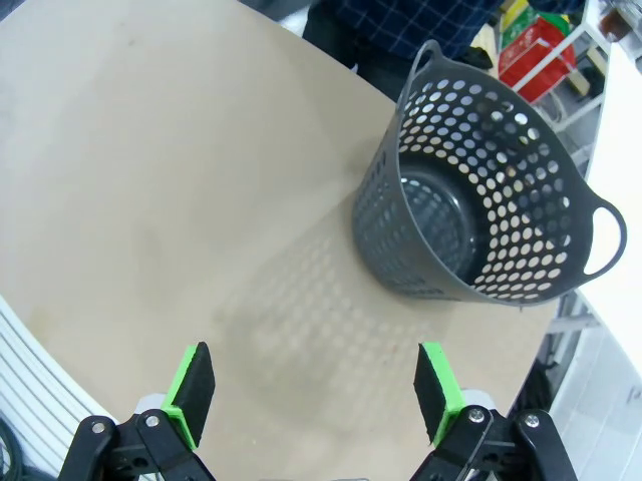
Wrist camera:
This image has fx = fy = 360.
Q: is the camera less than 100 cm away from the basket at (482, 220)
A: yes
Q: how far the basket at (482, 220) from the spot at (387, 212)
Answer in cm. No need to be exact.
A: 25 cm
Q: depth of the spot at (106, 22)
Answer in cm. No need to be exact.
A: 46 cm
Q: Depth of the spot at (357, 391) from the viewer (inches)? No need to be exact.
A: 17 in
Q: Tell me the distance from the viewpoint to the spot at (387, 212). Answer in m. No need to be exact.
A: 0.32 m
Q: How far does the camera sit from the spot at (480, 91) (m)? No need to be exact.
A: 0.34 m
